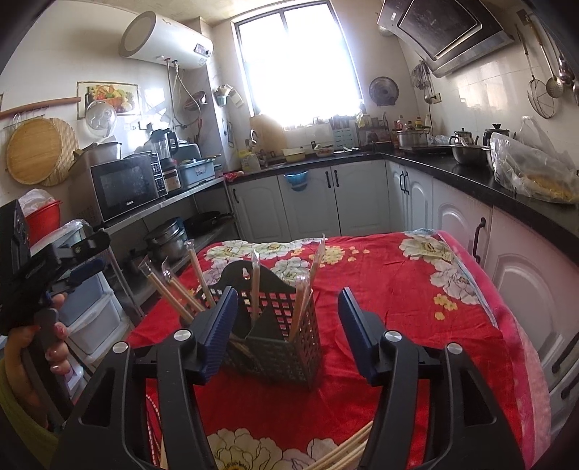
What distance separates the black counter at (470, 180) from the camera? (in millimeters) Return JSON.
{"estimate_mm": 397}
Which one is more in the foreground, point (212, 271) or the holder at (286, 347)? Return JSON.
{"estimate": "holder at (286, 347)"}
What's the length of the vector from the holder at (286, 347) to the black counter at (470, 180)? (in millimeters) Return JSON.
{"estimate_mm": 552}
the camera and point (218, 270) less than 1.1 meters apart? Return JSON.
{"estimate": true}
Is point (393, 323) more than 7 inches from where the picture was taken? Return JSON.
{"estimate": true}
